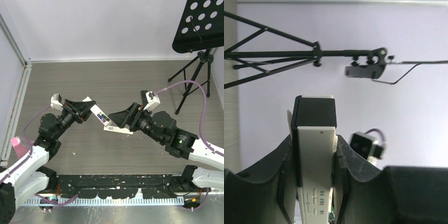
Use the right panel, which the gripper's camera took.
From the viewpoint of this shot, is the point at 432,139 under 500 millimeters away? (yes/no)
no
Guess how far the white remote control at 316,140 is from the lens.
~103 millimeters
Does the point at 293,77 or the point at 432,75 sit farther from the camera?
the point at 432,75
Judging by depth only, is the point at 376,55 nearer to the viewer than the point at 311,158? (yes/no)
no
how far away is the white remote control at 316,140 from the point at 282,100
~742 millimeters
